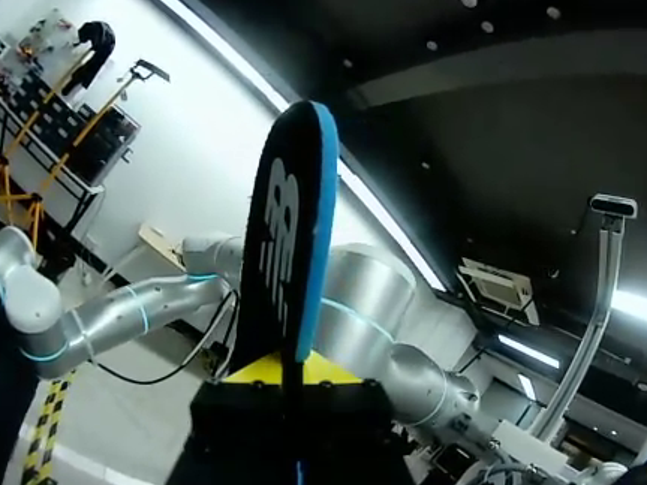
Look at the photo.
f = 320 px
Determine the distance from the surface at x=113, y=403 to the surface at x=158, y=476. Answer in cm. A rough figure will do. Around 53cm.
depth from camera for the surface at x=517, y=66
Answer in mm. 1427mm or so.
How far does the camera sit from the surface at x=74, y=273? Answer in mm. 2136mm.
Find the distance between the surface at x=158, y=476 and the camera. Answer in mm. Somewhere near 1109mm.
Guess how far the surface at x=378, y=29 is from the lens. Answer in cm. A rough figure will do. The surface at x=378, y=29 sits about 224cm away.
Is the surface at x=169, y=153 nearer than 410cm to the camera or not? Yes.
